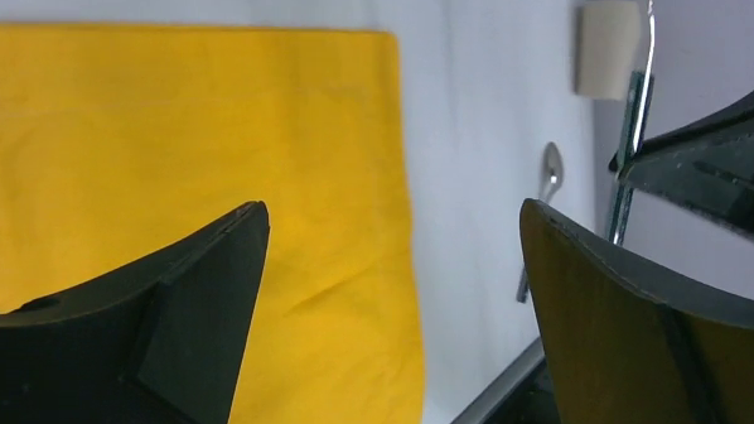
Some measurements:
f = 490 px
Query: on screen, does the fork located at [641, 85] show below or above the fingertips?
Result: Above.
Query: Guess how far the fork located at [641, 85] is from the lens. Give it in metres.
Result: Roughly 0.246 m.
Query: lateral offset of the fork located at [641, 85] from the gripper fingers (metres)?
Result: 0.125 m to the right.
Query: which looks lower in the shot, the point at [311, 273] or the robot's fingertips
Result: The point at [311, 273].
